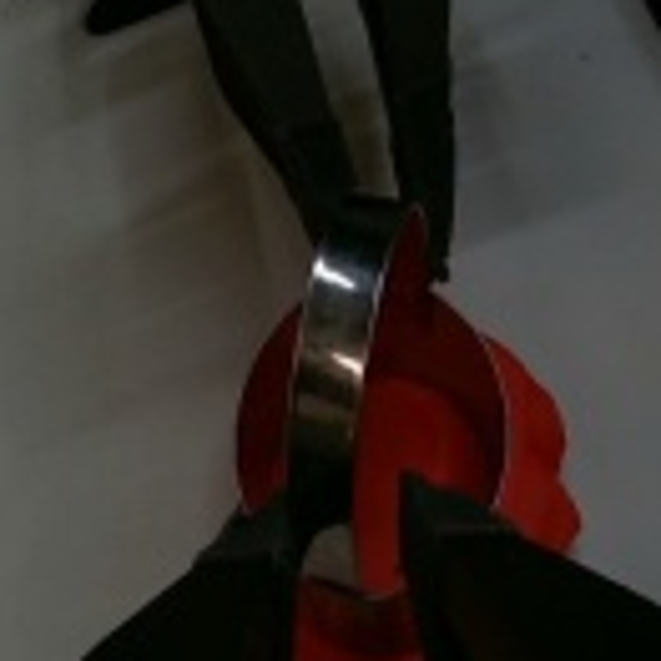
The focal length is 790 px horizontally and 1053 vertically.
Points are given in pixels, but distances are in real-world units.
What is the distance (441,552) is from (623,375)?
115 mm

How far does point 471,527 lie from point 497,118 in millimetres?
158

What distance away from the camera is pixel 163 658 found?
0.084 m

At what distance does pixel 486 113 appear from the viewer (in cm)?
25.5

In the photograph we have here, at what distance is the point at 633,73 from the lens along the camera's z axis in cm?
25.3

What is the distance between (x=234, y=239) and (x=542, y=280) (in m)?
0.096

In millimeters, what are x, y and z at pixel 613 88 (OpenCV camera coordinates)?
(87, -56, 252)

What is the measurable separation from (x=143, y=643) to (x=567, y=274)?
0.167 meters

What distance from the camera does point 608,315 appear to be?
21.7 centimetres

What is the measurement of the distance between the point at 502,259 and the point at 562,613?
0.482 ft

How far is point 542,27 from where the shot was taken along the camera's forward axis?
0.268 meters

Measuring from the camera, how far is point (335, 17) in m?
0.295

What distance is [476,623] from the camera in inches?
3.90

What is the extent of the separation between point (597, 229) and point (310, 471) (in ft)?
0.437

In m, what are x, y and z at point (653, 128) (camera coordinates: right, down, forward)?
(0.096, -0.045, 0.243)

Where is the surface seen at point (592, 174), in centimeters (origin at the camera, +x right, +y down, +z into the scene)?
(7.7, -3.4, 23.9)

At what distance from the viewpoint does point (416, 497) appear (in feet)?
0.429

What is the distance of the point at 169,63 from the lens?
0.297 metres
